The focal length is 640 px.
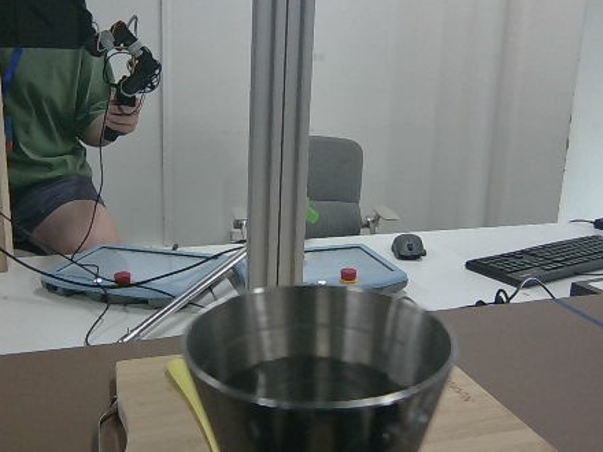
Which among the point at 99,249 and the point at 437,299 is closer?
the point at 437,299

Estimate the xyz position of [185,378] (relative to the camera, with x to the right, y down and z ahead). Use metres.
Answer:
(-0.107, 0.142, 0.590)

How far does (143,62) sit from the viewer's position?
1.253 metres

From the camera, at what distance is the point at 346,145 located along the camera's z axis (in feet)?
7.956

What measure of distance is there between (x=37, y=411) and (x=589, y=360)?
0.565m

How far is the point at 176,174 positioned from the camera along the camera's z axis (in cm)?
262.9

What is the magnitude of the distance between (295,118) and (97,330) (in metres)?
0.503

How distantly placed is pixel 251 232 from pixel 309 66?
19.0 centimetres

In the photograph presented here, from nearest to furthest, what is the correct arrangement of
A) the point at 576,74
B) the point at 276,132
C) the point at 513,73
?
1. the point at 276,132
2. the point at 576,74
3. the point at 513,73

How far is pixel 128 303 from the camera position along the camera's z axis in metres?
1.067

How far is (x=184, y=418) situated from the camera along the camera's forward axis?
1.749 ft

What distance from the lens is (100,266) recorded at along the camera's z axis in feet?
3.848

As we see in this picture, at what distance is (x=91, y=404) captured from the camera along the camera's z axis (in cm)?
57.8

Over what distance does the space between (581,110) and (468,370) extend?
1.981m

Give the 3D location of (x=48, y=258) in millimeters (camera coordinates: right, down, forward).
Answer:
(-521, 67, 1288)

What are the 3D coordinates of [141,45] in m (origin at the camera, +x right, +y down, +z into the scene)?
(-0.320, -0.361, 1.252)

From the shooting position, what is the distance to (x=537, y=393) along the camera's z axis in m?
0.635

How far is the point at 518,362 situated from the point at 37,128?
4.265 feet

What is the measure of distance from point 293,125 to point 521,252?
2.910 feet

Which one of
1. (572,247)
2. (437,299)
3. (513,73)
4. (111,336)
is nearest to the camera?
(111,336)

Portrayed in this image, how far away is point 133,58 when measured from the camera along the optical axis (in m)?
1.249

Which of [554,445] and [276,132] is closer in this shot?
[554,445]
